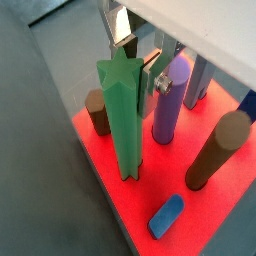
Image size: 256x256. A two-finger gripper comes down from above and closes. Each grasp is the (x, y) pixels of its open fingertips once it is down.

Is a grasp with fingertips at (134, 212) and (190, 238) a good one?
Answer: Yes

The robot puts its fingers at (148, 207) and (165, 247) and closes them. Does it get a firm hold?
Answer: Yes

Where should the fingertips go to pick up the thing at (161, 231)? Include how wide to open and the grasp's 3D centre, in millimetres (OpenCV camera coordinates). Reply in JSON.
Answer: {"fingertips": [[153, 200], [175, 238]], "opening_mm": 38, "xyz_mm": [46, 79, 182]}

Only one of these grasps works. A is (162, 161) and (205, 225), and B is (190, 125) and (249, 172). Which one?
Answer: B

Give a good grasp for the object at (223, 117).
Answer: [[197, 130], [239, 169]]

